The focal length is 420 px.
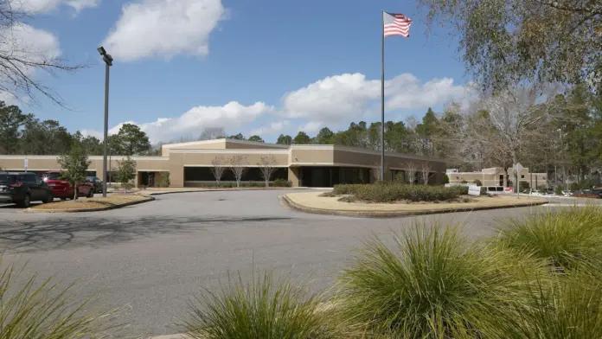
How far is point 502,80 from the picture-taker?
10.5m

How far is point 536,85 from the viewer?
34.7 ft

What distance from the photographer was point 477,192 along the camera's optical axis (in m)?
27.8

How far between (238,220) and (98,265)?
26.2ft

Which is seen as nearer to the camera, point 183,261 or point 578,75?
point 183,261

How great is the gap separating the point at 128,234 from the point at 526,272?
9.71 meters

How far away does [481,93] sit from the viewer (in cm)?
1341

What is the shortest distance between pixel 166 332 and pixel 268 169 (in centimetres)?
5374

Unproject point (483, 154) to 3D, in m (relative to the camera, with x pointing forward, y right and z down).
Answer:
(42.84, 18.49, -1.54)

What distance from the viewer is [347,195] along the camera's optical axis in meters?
25.7

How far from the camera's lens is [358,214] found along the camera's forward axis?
56.3ft

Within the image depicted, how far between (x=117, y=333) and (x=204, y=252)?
4.42 meters

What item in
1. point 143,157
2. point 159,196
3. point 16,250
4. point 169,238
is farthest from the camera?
point 143,157

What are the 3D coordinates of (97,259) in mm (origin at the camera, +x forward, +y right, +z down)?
(7586, -3663, 1610)

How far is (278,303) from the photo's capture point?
3.28m

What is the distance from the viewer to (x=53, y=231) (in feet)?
37.1

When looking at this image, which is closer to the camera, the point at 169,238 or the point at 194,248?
the point at 194,248

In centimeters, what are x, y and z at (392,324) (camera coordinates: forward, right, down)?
(331, 72, 122)

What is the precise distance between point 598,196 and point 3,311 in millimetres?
42372

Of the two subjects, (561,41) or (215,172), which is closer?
(561,41)

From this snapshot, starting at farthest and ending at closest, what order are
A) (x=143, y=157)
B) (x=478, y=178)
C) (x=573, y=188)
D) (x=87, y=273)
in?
(x=478, y=178)
(x=143, y=157)
(x=573, y=188)
(x=87, y=273)

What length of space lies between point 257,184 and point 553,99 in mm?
36501

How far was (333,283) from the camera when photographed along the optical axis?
5555 mm
